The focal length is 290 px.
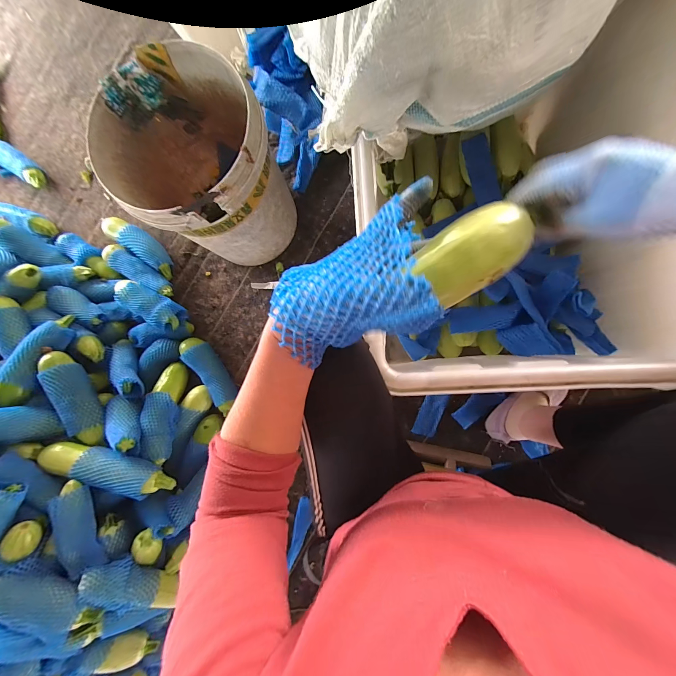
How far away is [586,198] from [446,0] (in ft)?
0.726

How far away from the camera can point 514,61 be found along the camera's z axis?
1.018ft

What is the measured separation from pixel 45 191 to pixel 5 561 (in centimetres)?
101.0

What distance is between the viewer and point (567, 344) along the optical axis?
1.917ft

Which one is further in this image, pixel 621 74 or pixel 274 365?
pixel 621 74

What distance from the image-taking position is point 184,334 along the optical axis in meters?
0.784

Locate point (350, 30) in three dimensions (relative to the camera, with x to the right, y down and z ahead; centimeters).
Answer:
(1.4, -34.0, 32.1)

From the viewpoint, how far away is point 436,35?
0.894 feet

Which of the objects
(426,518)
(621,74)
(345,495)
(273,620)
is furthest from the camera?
(621,74)

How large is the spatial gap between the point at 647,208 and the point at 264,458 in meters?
0.355

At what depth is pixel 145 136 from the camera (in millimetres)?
598

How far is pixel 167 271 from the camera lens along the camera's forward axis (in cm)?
82.2

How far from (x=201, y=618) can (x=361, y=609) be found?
107 mm

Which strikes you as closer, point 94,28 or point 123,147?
point 123,147

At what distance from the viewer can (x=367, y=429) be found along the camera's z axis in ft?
1.168

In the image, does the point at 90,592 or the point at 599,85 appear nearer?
the point at 599,85

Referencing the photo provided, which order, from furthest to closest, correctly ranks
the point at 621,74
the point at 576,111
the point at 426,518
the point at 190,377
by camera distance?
the point at 190,377 > the point at 576,111 > the point at 621,74 > the point at 426,518

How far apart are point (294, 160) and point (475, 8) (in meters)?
0.604

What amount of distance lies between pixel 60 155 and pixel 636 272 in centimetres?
151.6

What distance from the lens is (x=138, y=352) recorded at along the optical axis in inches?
31.00

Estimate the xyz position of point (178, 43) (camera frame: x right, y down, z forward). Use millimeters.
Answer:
(-270, -497, 491)

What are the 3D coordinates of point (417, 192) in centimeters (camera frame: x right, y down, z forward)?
(6.6, -12.0, 23.9)

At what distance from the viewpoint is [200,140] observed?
68.7 cm
